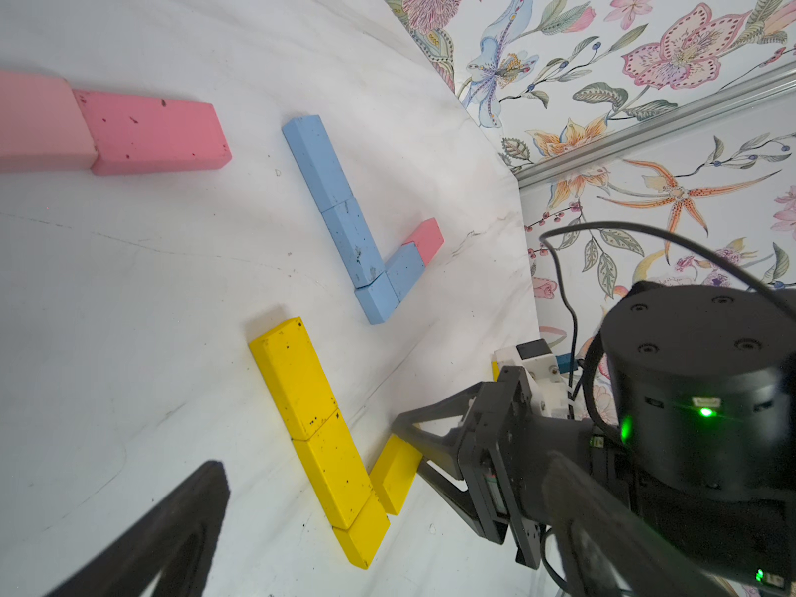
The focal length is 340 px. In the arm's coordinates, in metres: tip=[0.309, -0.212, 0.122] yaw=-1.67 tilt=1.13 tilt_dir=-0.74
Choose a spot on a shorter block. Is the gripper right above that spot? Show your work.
Shorter block: at (361, 540)
Going straight down, the gripper lands at: (205, 456)
Offset right in the image ≈ 0.097 m
Offset up in the image ≈ -0.051 m
Image right, in the arm's axes = (cos(yaw), sin(yaw)) = (cos(-1.67), sin(-1.67)) = (-0.099, -0.995)
Image up, in the arm's axes = (-sin(yaw), cos(yaw)) = (0.995, -0.099)
Move = offset right · image right + offset up · image up = 0.097 · (-0.099, -0.995) + (-0.051) · (0.995, -0.099) = (-0.060, -0.091) m
New position = tip + move = (0.309, -0.212) + (-0.060, -0.091) = (0.249, -0.303) m
Length of the move = √((-0.060)² + (-0.091)²) = 0.109 m
Lined up (within 0.02 m)? 0.109 ≥ 0.02, so no
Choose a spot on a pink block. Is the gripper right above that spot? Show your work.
Pink block: at (152, 133)
Going straight down, the gripper lands at: (205, 456)
Offset right in the image ≈ -0.054 m
Offset up in the image ≈ 0.131 m
Image right, in the arm's axes = (cos(yaw), sin(yaw)) = (cos(-1.67), sin(-1.67)) = (-0.099, -0.995)
Image up, in the arm's axes = (-sin(yaw), cos(yaw)) = (0.995, -0.099)
Move = offset right · image right + offset up · image up = -0.054 · (-0.099, -0.995) + 0.131 · (0.995, -0.099) = (0.136, 0.041) m
New position = tip + move = (0.309, -0.212) + (0.136, 0.041) = (0.445, -0.171) m
Length of the move = √(0.136² + 0.041²) = 0.142 m
Lined up (within 0.02 m)? 0.142 ≥ 0.02, so no
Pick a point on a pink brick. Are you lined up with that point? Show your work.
Pink brick: at (428, 237)
Going straight down, the gripper lands at: (205, 456)
Offset right in the image ≈ 0.184 m
Offset up in the image ≈ 0.180 m
Image right, in the arm's axes = (cos(yaw), sin(yaw)) = (cos(-1.67), sin(-1.67)) = (-0.099, -0.995)
Image up, in the arm's axes = (-sin(yaw), cos(yaw)) = (0.995, -0.099)
Move = offset right · image right + offset up · image up = 0.184 · (-0.099, -0.995) + 0.180 · (0.995, -0.099) = (0.161, -0.201) m
New position = tip + move = (0.309, -0.212) + (0.161, -0.201) = (0.470, -0.413) m
Length of the move = √(0.161² + (-0.201)²) = 0.258 m
Lined up (within 0.02 m)? 0.258 ≥ 0.02, so no
